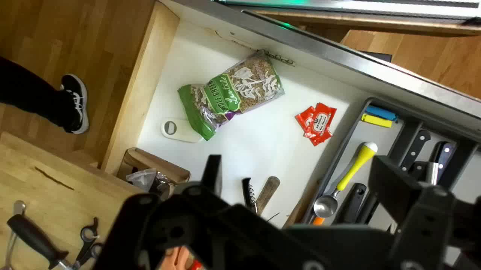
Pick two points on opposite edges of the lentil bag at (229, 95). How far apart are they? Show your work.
Physical size ≈ 20.6 cm
Edge pixels: (187, 117), (276, 72)
Size in the image = √((276 - 187)² + (117 - 72)²) = 100 px
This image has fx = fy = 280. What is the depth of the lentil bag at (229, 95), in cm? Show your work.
Depth = focal length × physical size / size in the image = 280 × 20.6 / 100 = 57.7 cm
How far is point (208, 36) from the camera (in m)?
0.596
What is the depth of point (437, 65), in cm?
121.3
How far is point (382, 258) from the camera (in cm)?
8.2
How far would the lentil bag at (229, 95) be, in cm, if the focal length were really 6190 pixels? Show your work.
Depth = focal length × physical size / size in the image = 6190 × 20.6 / 100 = 1275.1 cm
